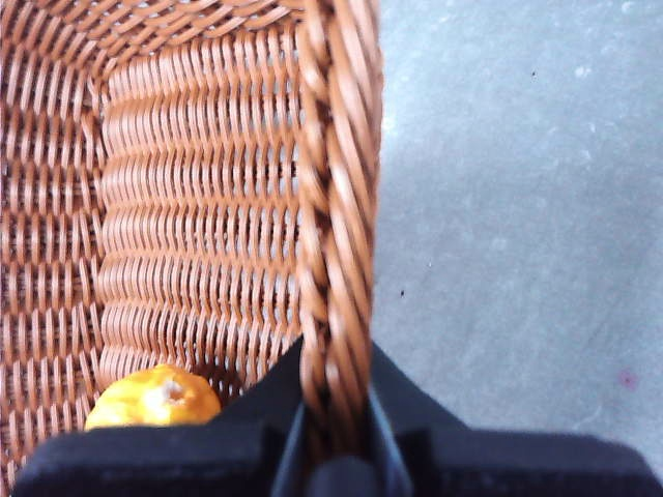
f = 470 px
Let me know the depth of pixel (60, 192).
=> It's about 22.1 cm away.
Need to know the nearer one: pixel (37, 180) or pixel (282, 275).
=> Pixel (282, 275) is nearer the lens.
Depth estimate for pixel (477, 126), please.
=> Roughly 42.1 cm from the viewpoint.
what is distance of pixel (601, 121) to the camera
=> About 38.8 cm from the camera.
